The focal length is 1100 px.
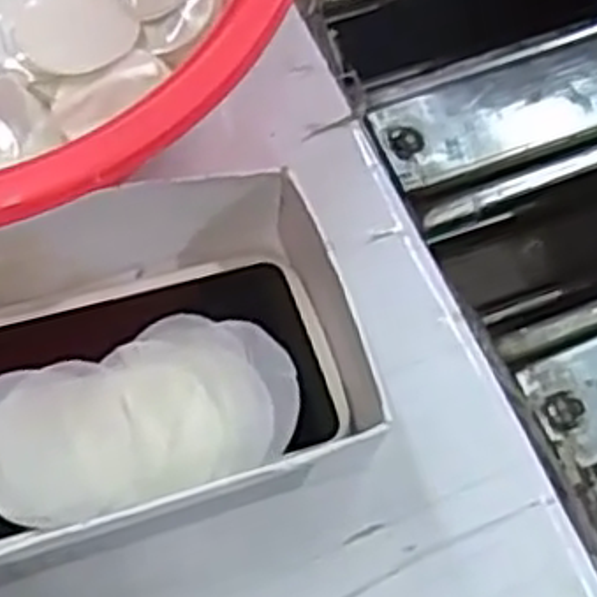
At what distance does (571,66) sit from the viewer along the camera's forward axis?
518mm

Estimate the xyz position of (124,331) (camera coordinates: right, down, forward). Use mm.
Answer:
(-61, 11, 384)

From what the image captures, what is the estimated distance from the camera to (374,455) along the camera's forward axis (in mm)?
400

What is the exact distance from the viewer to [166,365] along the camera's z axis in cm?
37.5

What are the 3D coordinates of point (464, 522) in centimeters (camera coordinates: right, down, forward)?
(5.7, 7.7, 39.6)

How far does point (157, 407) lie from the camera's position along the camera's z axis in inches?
14.58

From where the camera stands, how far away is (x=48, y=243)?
1.269 feet

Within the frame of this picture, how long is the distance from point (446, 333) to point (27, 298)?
15.9 cm

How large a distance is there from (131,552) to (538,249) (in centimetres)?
46.7

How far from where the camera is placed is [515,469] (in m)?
0.404

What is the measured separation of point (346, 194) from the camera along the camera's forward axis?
44.2 cm

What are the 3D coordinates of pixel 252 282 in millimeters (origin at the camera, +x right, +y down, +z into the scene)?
(-17, -6, 410)

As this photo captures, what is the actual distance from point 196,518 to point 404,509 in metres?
0.072

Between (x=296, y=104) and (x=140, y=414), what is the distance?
0.512 feet

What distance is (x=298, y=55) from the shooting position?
46.1 centimetres

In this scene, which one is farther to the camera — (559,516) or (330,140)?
(330,140)

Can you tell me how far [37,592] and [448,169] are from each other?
0.244 m

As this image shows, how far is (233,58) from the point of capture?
33.9 cm

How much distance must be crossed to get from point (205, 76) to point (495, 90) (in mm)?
214
